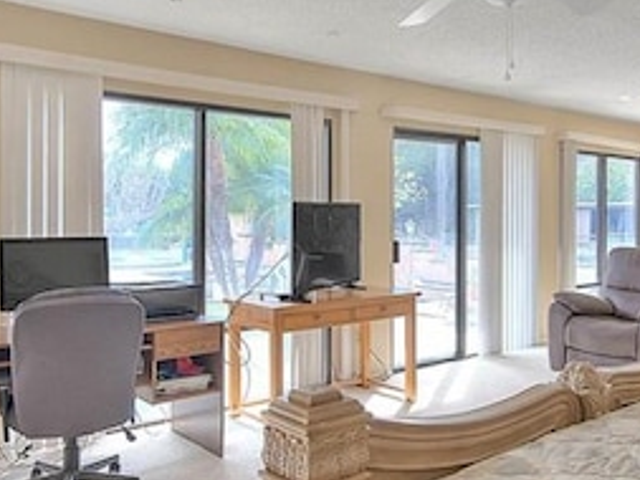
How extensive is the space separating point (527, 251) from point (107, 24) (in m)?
4.23

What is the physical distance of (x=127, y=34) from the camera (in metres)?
3.96

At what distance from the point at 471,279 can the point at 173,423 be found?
307cm

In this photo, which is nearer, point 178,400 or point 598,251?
point 178,400

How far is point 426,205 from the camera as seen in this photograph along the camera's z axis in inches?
229

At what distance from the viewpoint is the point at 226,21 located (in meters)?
3.81

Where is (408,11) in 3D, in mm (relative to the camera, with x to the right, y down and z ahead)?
(476, -1218, 3570)

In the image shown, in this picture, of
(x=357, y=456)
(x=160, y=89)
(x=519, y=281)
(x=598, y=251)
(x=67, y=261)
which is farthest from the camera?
(x=598, y=251)

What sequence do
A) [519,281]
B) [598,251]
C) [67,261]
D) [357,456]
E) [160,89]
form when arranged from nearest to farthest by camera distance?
1. [357,456]
2. [67,261]
3. [160,89]
4. [519,281]
5. [598,251]

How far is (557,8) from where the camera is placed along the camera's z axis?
3.49 m

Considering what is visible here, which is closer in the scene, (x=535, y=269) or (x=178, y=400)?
(x=178, y=400)

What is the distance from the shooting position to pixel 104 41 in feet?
12.7

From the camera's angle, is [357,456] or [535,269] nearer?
[357,456]

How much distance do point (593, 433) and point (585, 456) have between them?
0.21 meters

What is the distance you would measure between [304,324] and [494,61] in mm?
2245

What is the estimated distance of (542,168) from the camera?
6.52 metres

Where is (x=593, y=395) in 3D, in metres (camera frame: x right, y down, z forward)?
(0.79, 0.44, 1.96)

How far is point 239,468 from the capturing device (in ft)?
11.7

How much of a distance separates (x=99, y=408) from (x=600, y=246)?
6.11 meters

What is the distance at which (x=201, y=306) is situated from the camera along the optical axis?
13.3ft

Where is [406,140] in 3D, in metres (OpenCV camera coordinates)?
(0.72, -0.83, 5.59)

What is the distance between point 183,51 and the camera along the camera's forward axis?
13.7 ft

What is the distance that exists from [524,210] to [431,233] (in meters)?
1.05
